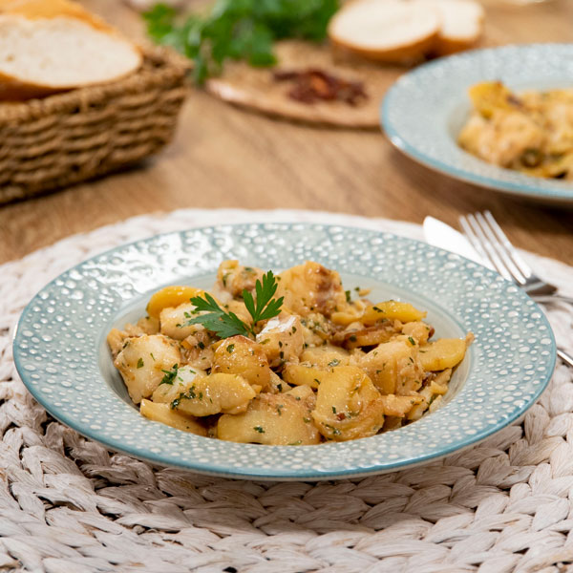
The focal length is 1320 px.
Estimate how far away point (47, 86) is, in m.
0.938
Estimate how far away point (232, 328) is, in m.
0.654
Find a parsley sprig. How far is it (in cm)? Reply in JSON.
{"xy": [231, 319], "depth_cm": 65.5}
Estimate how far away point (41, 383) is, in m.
0.617
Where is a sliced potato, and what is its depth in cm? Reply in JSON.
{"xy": [270, 423], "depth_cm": 61.0}
